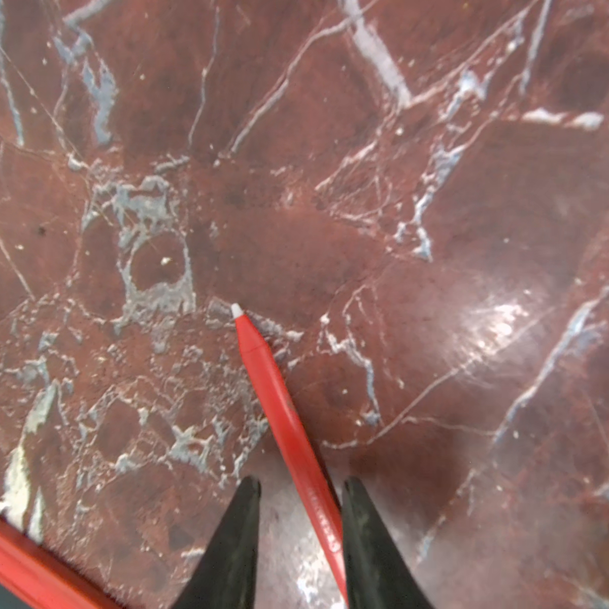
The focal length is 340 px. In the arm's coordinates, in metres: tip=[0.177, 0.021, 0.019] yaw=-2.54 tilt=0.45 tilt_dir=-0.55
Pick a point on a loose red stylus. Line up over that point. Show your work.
Loose red stylus: at (272, 378)
Spot straight below the gripper: (306, 475)
Offset right in the image ≈ -0.010 m
Offset up in the image ≈ 0.028 m
Image right, in the arm's axes = (cos(yaw), sin(yaw)) = (cos(-2.54), sin(-2.54)) = (-0.824, -0.566)
Image up, in the arm's axes = (-sin(yaw), cos(yaw)) = (0.566, -0.824)
Move = offset right * image right + offset up * image up = -0.010 * (-0.824, -0.566) + 0.028 * (0.566, -0.824) = (0.024, -0.017) m
Goal = tip + move = (0.177, 0.021) + (0.024, -0.017) = (0.201, 0.004) m
Length of the move = sqrt(0.024^2 + (-0.017)^2) = 0.029 m
Lined up already (within 0.02 m)? 0.029 >= 0.02, so no
